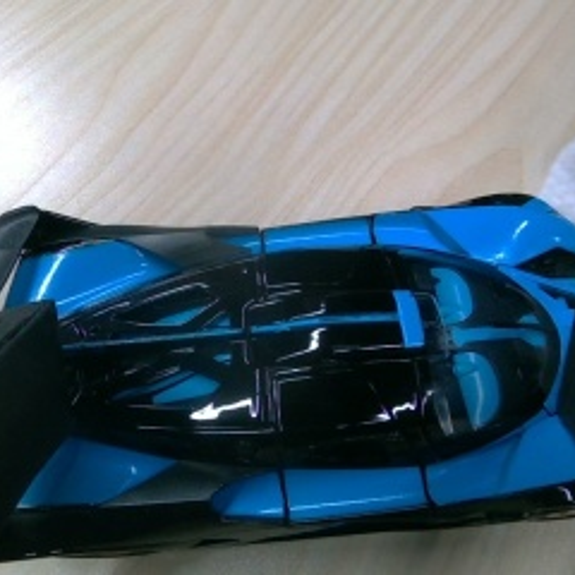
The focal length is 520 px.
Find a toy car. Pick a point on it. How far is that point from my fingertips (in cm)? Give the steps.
Where the fingertips would meet: pixel (306, 322), depth: about 11.4 cm
Toy car: pixel (315, 365), depth: about 9.2 cm
Ahead = object depth - fingertip depth = 9.2 - 11.4 = -2.2 cm
Right of the fingertips: about 0.0 cm
Down from the fingertips: about 0.6 cm
Distance = sqrt(ahead^2 + right^2 + down^2) = sqrt((-2.2)^2 + 0.0^2 + 0.6^2) = 2.3 cm
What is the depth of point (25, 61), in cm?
19.0
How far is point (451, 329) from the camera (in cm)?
9.9
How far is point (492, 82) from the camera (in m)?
0.174
